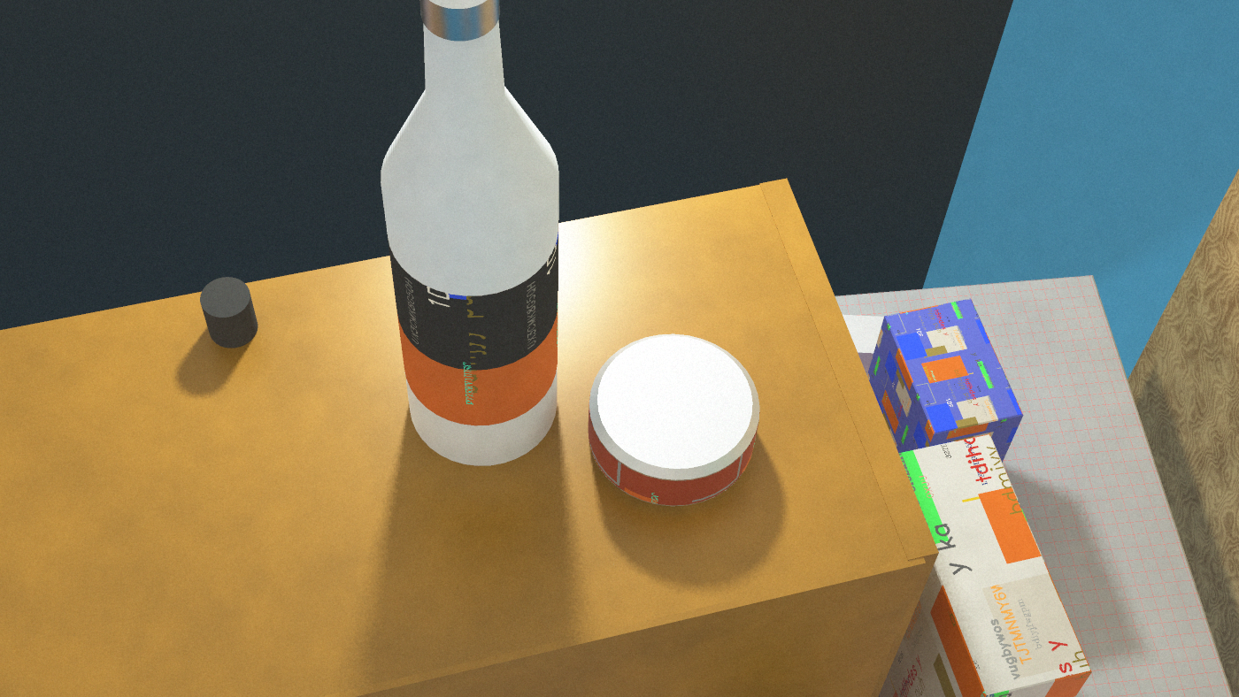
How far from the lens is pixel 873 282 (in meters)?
1.871

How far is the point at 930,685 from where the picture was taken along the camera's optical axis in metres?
1.048

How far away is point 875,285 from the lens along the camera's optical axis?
1.876m

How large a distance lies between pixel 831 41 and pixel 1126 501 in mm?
512

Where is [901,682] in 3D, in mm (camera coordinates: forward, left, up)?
(1106, -180, -213)

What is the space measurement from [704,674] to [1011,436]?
316 millimetres

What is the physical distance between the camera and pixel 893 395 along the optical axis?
1.140 m

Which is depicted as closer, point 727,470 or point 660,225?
point 727,470

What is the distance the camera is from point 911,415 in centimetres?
111.1

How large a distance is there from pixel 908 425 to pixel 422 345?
43.0cm

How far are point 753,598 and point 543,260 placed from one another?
0.672ft

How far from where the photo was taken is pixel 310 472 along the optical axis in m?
0.869

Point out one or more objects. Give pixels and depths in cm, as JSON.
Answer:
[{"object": "can", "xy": [673, 419], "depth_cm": 85.3}, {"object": "bottle", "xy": [473, 248], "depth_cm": 72.1}]

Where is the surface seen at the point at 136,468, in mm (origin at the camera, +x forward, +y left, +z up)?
(867, 242, -60)

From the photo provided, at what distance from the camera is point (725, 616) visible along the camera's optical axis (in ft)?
2.767

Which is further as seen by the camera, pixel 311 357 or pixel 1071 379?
pixel 1071 379

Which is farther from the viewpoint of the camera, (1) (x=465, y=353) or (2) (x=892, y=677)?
(2) (x=892, y=677)

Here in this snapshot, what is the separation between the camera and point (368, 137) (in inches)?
61.91
